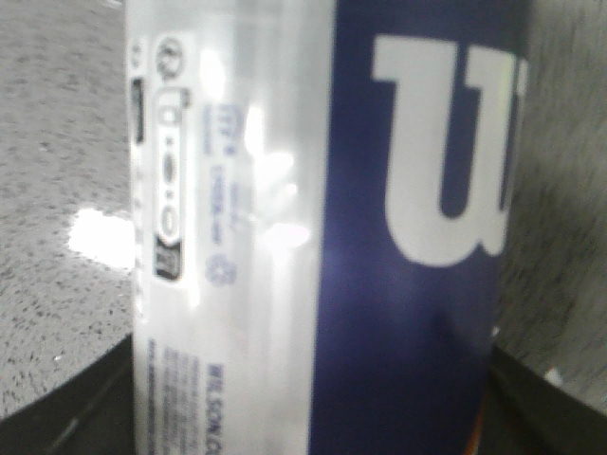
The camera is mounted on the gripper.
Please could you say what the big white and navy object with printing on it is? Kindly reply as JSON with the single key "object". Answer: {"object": "cylindrical can"}
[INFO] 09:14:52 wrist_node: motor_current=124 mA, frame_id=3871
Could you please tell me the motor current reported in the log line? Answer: 124 mA
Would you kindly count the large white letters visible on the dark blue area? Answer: One
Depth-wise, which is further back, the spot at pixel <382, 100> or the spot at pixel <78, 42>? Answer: The spot at pixel <78, 42>
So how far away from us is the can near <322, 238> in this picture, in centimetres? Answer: Around 6.4 centimeters
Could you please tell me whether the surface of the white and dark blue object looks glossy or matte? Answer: Glossy
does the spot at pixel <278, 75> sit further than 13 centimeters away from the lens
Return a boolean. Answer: False
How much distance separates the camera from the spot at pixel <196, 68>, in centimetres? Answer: Around 6.4 centimeters
